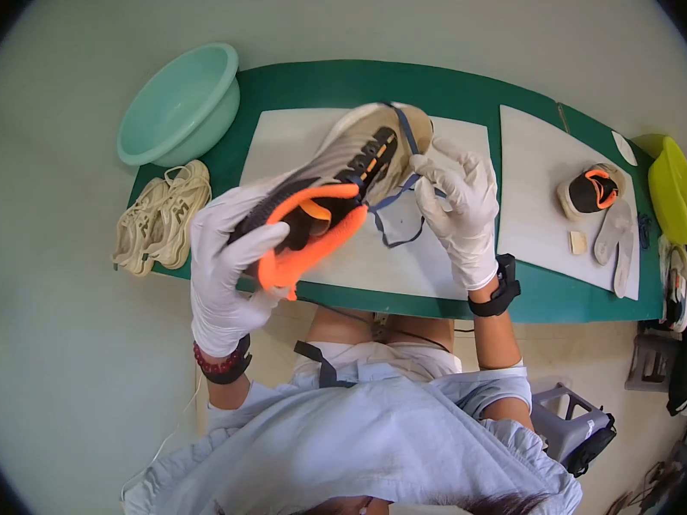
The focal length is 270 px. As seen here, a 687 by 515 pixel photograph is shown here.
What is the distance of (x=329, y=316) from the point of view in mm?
586

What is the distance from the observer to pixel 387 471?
17.4 cm

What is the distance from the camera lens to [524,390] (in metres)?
0.258

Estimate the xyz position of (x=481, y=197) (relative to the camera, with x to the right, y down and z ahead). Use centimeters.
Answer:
(13.4, -5.8, 22.8)

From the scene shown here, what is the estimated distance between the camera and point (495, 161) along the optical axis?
0.453 m

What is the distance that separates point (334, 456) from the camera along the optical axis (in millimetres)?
200

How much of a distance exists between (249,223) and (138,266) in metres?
0.487

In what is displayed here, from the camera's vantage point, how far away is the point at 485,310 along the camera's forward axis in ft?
0.976

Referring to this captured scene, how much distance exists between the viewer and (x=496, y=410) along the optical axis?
0.263 m

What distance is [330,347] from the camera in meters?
0.582

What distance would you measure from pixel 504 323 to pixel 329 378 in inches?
12.08

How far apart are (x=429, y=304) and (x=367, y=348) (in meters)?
0.207

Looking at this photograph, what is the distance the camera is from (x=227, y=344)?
22.9cm

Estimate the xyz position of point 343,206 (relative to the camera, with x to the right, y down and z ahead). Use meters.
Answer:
(0.000, -0.044, 0.230)

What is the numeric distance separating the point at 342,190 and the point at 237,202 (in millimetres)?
86

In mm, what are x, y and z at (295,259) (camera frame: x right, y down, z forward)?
(-44, 2, 237)
